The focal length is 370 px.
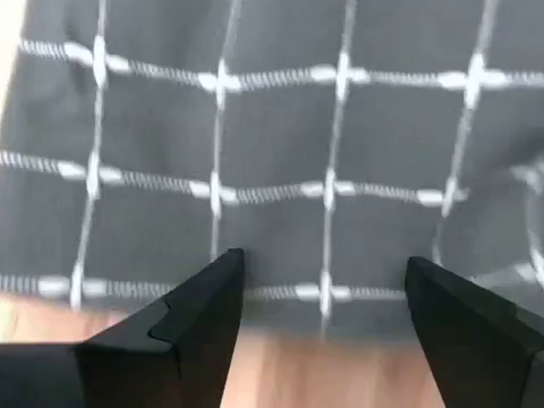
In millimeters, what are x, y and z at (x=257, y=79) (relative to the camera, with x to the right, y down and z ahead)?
(-4, -37, 109)

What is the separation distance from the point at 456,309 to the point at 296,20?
0.302 feet

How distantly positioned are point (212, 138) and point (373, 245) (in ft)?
0.19

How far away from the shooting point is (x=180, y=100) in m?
0.11

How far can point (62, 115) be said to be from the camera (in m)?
0.11

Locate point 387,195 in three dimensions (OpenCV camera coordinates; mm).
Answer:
(35, -3, 108)

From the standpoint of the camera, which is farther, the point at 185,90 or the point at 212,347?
the point at 185,90

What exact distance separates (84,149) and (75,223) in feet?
0.07

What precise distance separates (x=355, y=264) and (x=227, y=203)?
4.2cm

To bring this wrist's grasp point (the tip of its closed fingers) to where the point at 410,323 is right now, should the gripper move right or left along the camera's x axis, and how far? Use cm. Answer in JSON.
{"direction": "right", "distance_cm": 2.4}

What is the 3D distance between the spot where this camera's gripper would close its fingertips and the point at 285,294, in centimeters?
1.5

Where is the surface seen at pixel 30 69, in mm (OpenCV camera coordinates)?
(-73, -41, 115)

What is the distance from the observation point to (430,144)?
0.11m

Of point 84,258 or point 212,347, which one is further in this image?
point 84,258

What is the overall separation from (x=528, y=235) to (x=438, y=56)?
0.06 meters

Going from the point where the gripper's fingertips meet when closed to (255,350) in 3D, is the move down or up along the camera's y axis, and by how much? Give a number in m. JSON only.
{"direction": "down", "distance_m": 0.026}

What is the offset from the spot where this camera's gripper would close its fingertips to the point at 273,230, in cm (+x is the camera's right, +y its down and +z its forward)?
(-1.6, -1.1, 0.1)

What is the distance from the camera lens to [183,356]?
61 mm

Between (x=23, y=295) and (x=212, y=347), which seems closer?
(x=212, y=347)

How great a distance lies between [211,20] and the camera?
0.11 meters

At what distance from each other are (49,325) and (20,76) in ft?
0.24

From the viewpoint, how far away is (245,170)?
0.11 m

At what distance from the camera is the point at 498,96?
0.342 ft

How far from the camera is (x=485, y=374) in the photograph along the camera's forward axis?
67 millimetres

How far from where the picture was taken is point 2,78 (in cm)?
12.1
